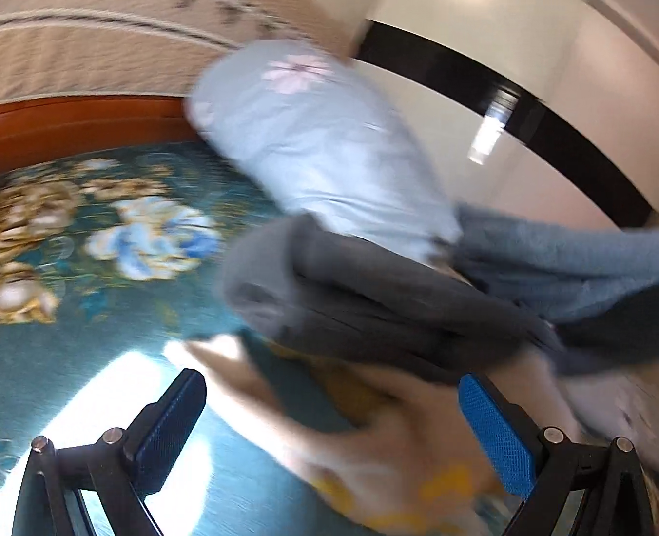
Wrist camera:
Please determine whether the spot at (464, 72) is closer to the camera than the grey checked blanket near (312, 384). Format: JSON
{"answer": null}
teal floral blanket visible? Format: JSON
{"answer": true}
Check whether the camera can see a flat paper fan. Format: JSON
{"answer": false}
